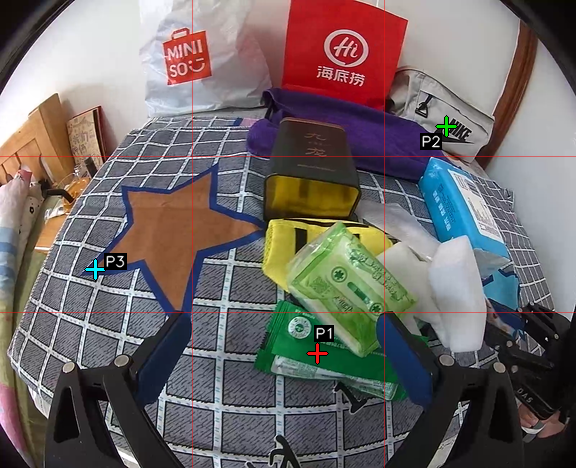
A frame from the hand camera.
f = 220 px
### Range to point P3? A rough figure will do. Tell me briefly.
Approximately 16cm.

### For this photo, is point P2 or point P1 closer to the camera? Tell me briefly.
Going with point P1.

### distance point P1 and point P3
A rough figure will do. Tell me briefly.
Somewhere around 21cm.

